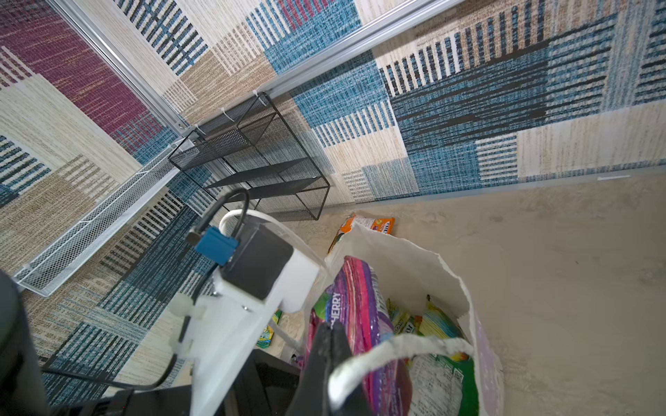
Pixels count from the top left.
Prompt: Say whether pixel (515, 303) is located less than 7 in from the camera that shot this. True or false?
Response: false

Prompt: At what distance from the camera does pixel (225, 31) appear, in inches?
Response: about 19 in

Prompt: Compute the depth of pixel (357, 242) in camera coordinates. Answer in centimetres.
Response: about 28 cm

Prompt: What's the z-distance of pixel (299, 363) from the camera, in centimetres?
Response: about 21 cm

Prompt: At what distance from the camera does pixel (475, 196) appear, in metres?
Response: about 0.53 m

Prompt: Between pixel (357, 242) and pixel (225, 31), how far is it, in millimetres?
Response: about 509 mm

